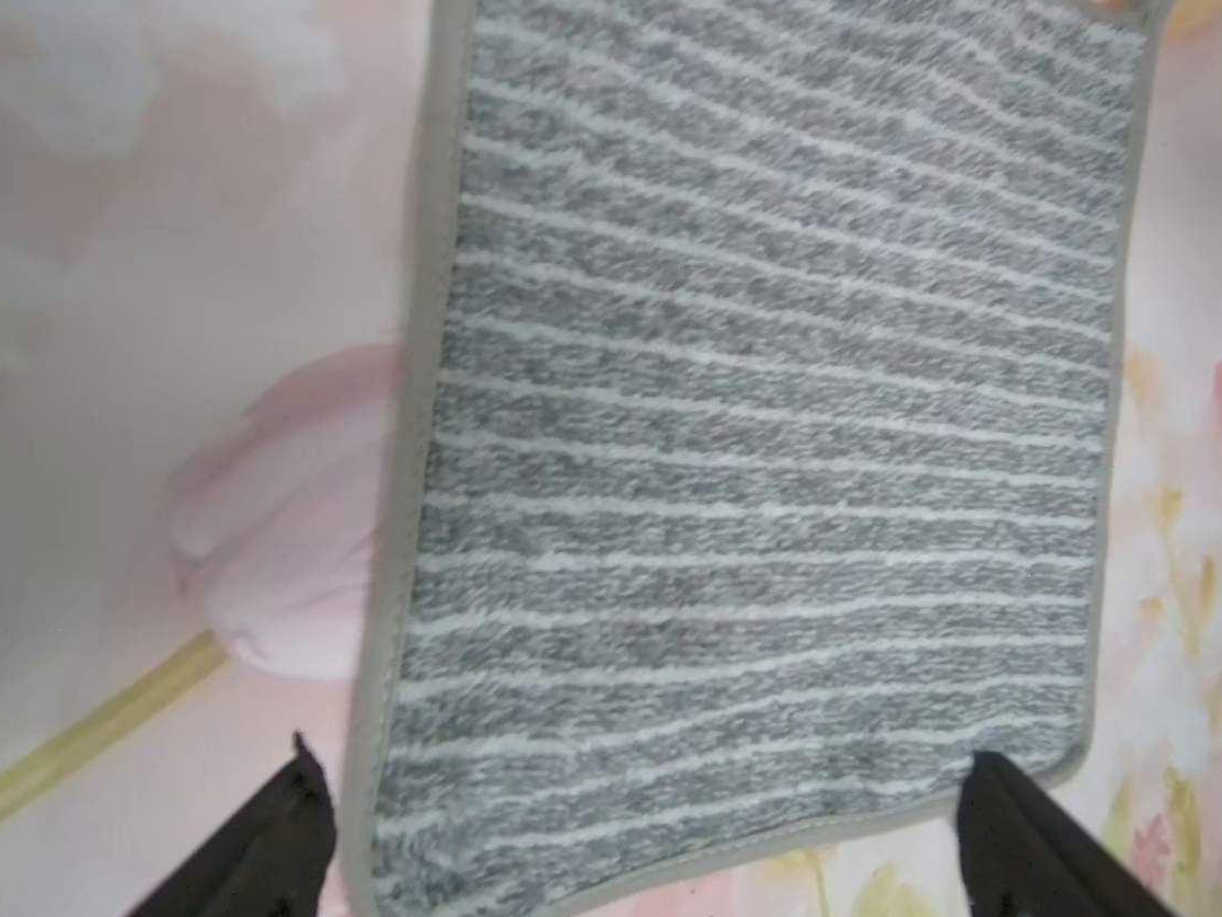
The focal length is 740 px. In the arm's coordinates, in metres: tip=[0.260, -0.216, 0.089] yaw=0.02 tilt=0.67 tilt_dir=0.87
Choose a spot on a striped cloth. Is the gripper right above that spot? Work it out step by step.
Striped cloth: pixel (758, 497)
Going straight down, the gripper lands at: (484, 624)
Error right in the picture ≈ 0.075 m
Error up in the picture ≈ 0.021 m
Picture right, in the arm's axes = (cos(yaw), sin(yaw)) = (cos(0.02), sin(0.02)) = (1.000, 0.020)
Picture up, in the arm's axes = (-sin(yaw), cos(yaw)) = (-0.020, 1.000)
Move = error right × picture right + error up × picture up = 0.075 × (1.000, 0.020) + 0.021 × (-0.020, 1.000) = (0.075, 0.023) m
Target = tip + move = (0.260, -0.216) + (0.075, 0.023) = (0.335, -0.193) m
Length of the move = √(0.075² + 0.023²) = 0.078 m
Lined up (within 0.02 m)? 0.078 ≥ 0.02, so no
